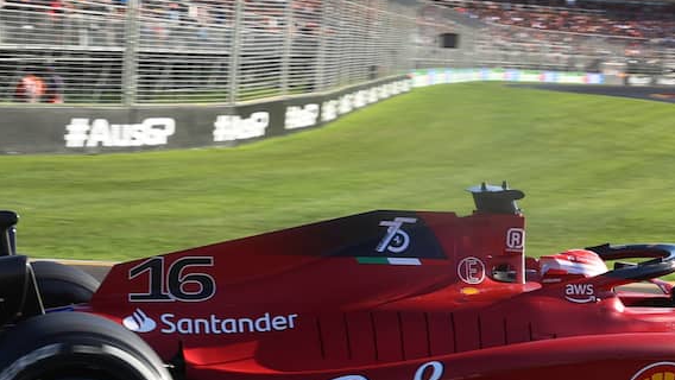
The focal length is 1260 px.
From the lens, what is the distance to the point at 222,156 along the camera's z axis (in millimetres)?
22399

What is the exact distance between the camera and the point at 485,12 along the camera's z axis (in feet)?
233

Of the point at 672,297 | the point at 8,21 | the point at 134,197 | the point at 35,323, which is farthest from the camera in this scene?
the point at 8,21

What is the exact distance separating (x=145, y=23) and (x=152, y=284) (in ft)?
57.7

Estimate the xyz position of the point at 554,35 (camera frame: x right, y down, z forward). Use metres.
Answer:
(11.43, -8.21, 66.45)

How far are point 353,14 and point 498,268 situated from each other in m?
27.5

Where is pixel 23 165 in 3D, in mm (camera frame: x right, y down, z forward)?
(-4606, -340, 19461)

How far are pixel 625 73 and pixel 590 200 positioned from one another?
164 feet

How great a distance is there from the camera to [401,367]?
16.9ft

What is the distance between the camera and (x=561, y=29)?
72085mm

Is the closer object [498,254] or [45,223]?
[498,254]

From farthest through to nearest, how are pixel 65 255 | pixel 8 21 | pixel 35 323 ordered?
pixel 8 21 → pixel 65 255 → pixel 35 323

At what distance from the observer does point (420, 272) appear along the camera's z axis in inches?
217

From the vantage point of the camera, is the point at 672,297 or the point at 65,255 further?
the point at 65,255

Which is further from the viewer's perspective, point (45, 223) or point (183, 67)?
point (183, 67)

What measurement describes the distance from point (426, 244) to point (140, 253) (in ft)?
24.3

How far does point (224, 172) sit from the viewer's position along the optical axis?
796 inches

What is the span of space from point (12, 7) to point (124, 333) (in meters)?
17.0

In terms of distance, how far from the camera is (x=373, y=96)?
1373 inches

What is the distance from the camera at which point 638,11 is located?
7661 cm

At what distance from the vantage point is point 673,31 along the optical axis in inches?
2940

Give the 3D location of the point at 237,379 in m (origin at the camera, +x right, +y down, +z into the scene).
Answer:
(-0.40, 0.76, 5.12)

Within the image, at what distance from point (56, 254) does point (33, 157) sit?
27.4 ft
